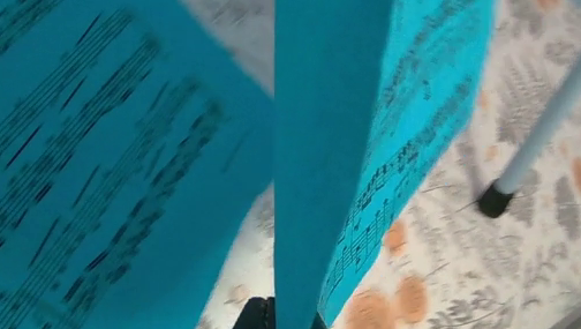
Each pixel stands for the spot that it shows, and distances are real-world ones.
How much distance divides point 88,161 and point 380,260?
0.173 metres

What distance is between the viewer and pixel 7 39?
167 millimetres

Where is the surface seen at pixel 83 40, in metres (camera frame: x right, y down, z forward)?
(-0.079, -0.047, 0.186)

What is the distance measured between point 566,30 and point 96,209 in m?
0.568

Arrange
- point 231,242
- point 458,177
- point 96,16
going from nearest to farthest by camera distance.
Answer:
point 96,16 < point 231,242 < point 458,177

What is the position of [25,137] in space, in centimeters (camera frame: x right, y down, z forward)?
(-9.0, -0.9, 16.6)

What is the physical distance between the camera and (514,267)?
1.281 feet

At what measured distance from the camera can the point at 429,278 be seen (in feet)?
1.031

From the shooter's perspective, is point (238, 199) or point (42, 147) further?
point (238, 199)

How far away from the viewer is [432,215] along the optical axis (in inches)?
12.91

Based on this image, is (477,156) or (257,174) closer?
(257,174)

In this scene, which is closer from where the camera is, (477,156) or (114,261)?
(114,261)

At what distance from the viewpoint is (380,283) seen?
11.14 inches

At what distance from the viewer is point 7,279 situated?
0.156 m

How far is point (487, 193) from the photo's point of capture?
0.360m

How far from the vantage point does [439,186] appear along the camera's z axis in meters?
0.339

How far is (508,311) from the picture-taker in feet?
1.227

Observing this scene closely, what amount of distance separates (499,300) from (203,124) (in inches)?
10.49

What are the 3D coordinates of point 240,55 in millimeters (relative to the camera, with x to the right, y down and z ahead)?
(-24, -52, 239)

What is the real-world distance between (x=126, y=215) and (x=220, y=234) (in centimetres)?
4.3

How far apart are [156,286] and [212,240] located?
0.031 meters

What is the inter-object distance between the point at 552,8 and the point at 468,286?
14.43 inches

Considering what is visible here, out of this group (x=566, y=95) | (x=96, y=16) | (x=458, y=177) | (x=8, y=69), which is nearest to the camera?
(x=8, y=69)
